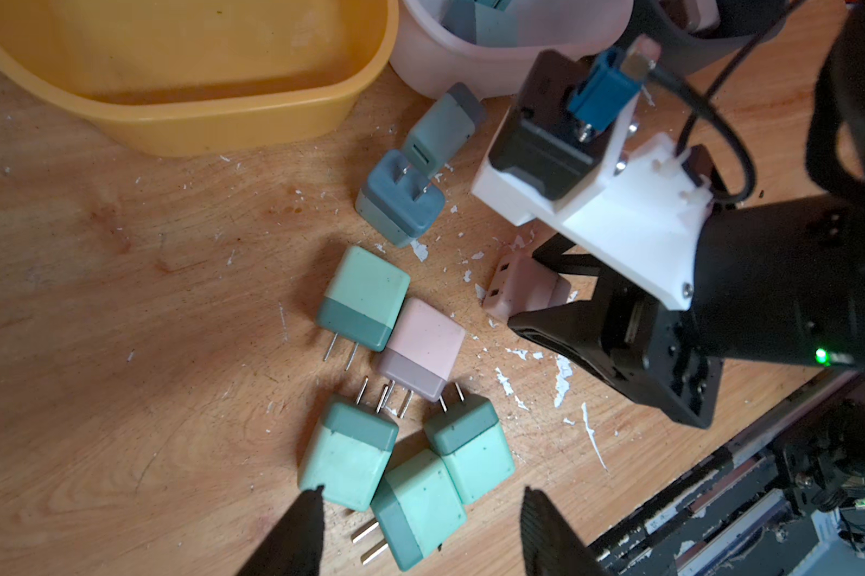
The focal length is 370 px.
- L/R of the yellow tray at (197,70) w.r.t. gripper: left
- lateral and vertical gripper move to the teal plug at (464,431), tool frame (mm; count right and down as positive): [+27, +71]
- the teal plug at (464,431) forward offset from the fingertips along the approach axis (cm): 9.4
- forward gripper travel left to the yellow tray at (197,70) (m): 0.172
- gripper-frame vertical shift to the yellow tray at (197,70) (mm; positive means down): -103
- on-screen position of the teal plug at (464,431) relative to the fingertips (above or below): above
